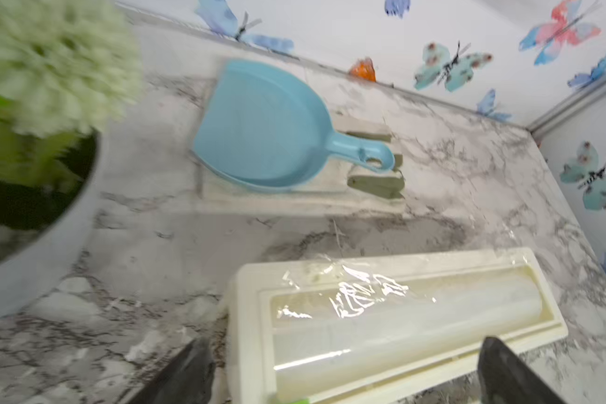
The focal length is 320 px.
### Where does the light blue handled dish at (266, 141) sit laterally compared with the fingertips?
I'd say 7.9 cm left.

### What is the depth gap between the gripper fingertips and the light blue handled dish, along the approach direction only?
About 25.3 cm.

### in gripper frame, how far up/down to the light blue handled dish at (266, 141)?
Go 3.8 cm down.

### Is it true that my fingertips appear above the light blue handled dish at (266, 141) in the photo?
No.

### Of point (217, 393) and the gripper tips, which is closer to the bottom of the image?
Point (217, 393) is nearer the bottom of the image than the gripper tips.

